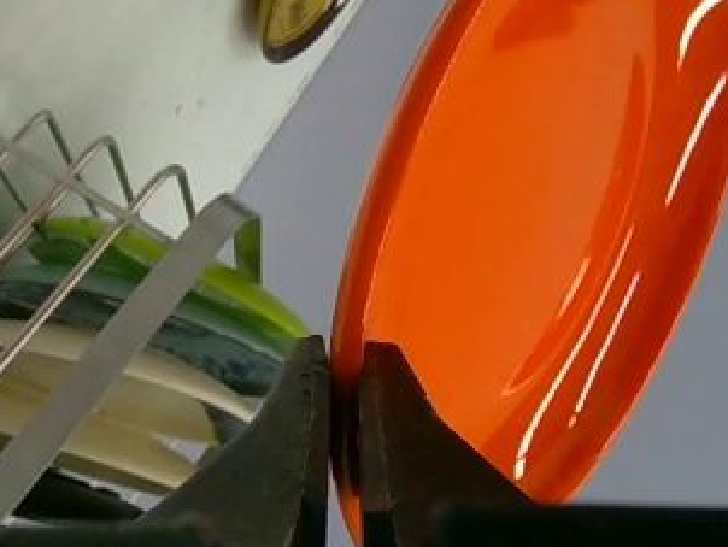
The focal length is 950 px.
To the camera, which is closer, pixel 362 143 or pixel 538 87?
pixel 538 87

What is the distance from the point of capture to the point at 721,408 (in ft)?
2.289

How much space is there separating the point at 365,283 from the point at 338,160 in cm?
60.8

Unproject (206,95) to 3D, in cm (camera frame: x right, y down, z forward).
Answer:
(-9.3, -10.5, 55.2)

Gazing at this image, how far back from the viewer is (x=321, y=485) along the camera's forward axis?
0.295 feet

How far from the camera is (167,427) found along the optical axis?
36.5cm

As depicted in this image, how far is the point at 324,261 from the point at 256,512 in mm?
652

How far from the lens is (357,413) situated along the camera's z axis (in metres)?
0.108

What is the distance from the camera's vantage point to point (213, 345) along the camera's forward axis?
0.377 meters

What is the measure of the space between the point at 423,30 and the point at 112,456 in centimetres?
47.3

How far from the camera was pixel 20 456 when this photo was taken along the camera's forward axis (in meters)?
0.283

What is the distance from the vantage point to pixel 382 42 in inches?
28.67

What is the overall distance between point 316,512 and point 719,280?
672 mm

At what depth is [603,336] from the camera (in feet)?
0.769

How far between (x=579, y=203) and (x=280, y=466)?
0.136 m

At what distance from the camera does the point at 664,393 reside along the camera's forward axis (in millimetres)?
703

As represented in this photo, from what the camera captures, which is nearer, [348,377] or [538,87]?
[348,377]

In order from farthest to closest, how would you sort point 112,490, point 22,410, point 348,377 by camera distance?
point 112,490 > point 22,410 > point 348,377

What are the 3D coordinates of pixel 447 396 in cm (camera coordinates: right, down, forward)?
(1.7, 2.5, 19.6)

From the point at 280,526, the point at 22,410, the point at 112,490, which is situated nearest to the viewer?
the point at 280,526

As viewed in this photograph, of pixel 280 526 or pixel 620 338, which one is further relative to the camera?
pixel 620 338

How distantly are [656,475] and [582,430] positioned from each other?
504mm

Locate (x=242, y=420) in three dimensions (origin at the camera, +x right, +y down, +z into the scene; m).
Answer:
(-0.050, 0.059, 0.389)
